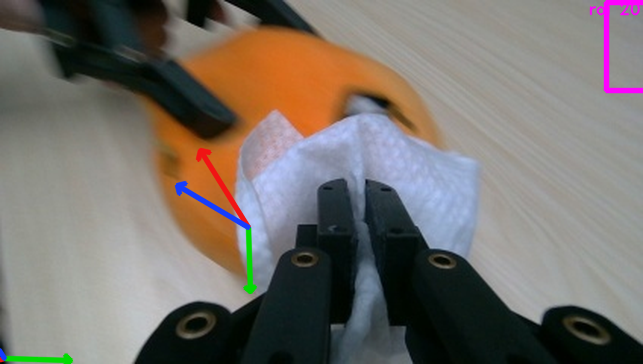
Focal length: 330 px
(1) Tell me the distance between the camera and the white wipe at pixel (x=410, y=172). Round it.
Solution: Somewhere near 11 centimetres.
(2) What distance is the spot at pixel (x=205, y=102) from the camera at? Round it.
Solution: About 13 centimetres.
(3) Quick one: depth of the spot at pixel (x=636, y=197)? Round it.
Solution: About 20 centimetres.
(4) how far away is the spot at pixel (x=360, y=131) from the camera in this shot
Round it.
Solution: Roughly 11 centimetres.
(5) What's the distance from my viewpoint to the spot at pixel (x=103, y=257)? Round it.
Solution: Roughly 18 centimetres from the viewpoint.
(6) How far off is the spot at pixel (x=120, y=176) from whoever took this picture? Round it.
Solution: Its depth is about 21 centimetres.
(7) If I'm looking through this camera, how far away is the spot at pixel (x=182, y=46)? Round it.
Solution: Depth: 29 centimetres.
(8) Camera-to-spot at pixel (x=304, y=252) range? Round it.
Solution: The camera is 7 centimetres from the spot at pixel (x=304, y=252).
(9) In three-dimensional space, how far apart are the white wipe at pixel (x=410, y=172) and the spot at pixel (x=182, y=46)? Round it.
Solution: Looks like 26 centimetres.
